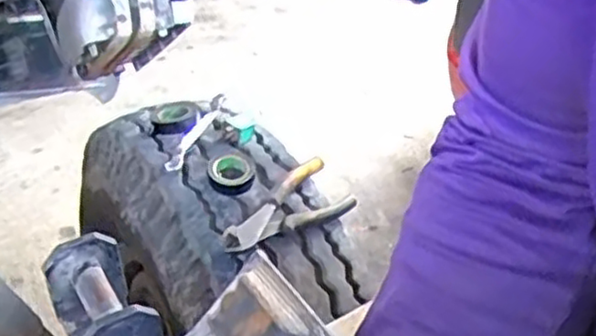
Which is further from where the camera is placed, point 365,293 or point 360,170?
point 360,170

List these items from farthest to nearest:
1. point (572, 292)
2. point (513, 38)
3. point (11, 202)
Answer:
point (11, 202)
point (572, 292)
point (513, 38)

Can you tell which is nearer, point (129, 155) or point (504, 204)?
point (504, 204)

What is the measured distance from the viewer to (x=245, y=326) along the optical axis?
1.253 feet

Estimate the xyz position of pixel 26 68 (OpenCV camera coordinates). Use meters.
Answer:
(-0.520, -0.189, 1.346)

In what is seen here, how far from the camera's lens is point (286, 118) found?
7.455 ft

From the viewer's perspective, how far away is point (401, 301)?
1.193ft

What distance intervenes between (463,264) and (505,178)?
0.047 metres

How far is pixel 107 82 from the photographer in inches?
57.80

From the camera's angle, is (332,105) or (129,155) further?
(332,105)

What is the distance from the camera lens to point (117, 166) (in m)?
0.847

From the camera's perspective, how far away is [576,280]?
35.0 cm

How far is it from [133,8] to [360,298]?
56.9cm

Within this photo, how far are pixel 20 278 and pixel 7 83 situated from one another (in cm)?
43.2

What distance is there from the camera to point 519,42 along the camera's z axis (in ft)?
1.034

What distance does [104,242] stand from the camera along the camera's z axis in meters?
0.338

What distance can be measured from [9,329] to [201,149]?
298 millimetres

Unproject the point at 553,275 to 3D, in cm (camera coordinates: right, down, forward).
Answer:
(12.4, 5.2, 34.8)

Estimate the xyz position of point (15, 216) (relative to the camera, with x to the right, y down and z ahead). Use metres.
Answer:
(-0.659, 0.114, 1.654)

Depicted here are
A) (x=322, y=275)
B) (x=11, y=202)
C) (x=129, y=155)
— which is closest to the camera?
(x=322, y=275)

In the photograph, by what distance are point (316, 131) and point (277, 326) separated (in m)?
1.926

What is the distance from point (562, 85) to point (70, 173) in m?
1.610

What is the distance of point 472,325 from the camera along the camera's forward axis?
343 mm
